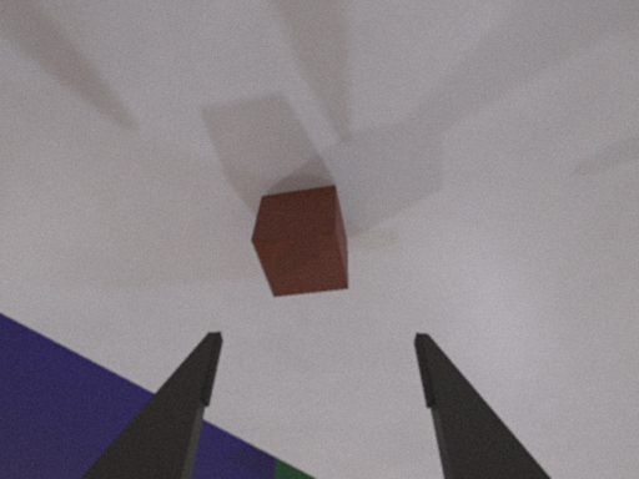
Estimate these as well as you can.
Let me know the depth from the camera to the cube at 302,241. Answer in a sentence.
The distance from the camera to the cube at 302,241 is 13.6 cm.

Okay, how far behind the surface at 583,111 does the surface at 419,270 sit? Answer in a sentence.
Relative to the camera, the surface at 419,270 is deeper than the surface at 583,111 by 4.8 cm.

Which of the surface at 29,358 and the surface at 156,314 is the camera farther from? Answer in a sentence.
In terms of distance to the camera, between the surface at 29,358 and the surface at 156,314 the larger belongs to the surface at 29,358.

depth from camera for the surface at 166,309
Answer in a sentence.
Seen from the camera, the surface at 166,309 lies at a depth of 20.5 cm.

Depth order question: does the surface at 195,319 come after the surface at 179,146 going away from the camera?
Yes

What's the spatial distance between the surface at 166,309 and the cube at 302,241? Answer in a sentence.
The direct distance between the surface at 166,309 and the cube at 302,241 works out to 10.3 cm.

